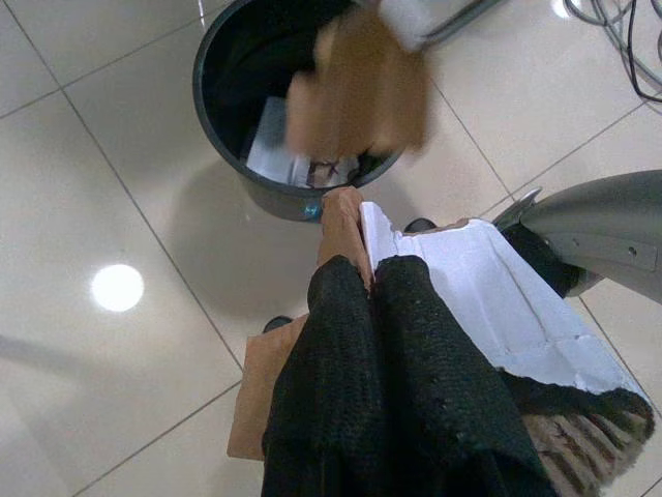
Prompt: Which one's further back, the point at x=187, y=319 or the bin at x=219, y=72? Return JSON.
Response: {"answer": "point at x=187, y=319"}

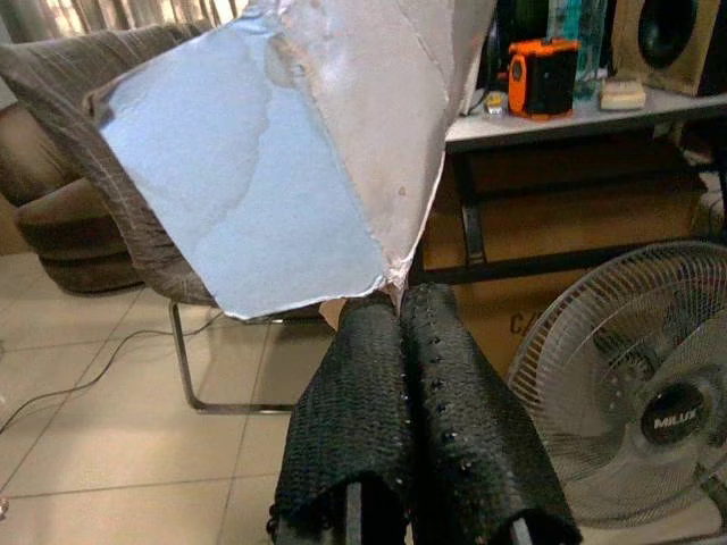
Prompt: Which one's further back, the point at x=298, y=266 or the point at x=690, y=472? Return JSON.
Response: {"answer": "point at x=690, y=472"}

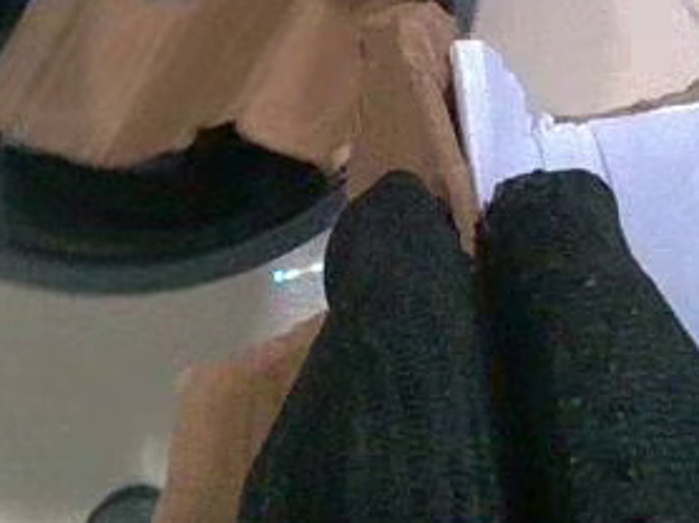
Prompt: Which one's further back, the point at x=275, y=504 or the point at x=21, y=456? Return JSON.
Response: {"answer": "point at x=21, y=456"}

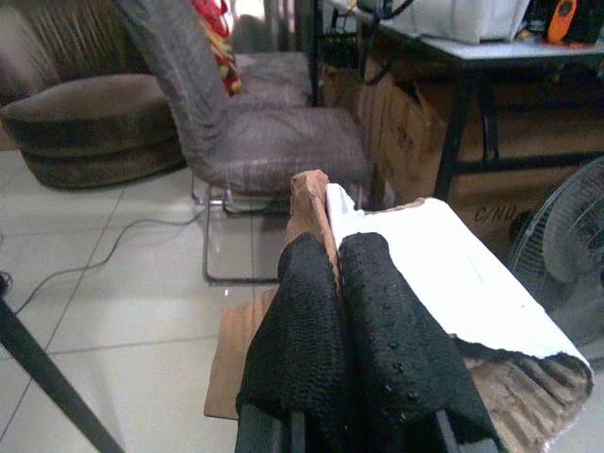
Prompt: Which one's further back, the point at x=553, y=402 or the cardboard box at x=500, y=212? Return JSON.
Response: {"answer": "cardboard box at x=500, y=212"}

